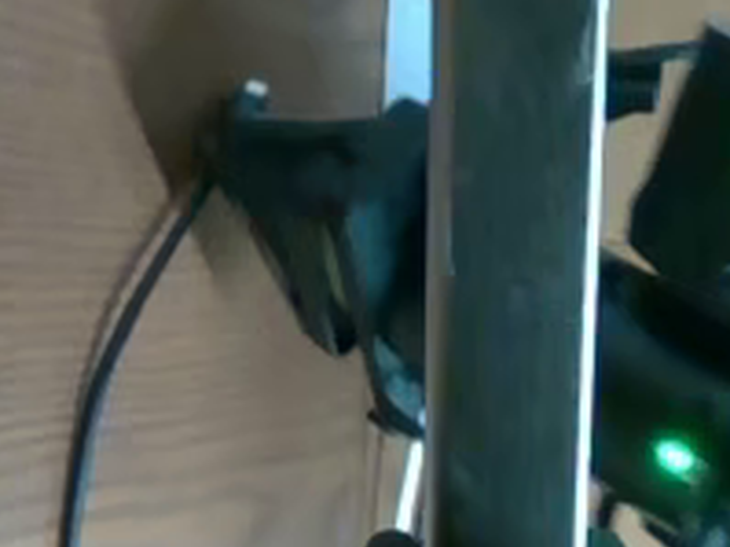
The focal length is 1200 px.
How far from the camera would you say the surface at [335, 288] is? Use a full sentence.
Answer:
The surface at [335, 288] appears at a camera distance of 0.340 m.
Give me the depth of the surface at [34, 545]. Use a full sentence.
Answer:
From the viewpoint of this photo, the surface at [34, 545] is 0.340 m away.
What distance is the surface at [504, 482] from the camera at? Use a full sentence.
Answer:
The distance between the lens and the surface at [504, 482] is 0.073 m.
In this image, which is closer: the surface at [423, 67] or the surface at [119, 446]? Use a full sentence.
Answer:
Of the surface at [423, 67] and the surface at [119, 446], the one in front from the camera's view is the surface at [119, 446].
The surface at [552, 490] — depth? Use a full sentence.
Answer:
The surface at [552, 490] sits 0.072 m from the camera.
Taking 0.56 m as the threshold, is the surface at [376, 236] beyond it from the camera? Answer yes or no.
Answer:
No.
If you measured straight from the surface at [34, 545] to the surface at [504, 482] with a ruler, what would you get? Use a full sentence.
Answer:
Taking depth into account, the surface at [34, 545] and the surface at [504, 482] are 0.290 m apart.
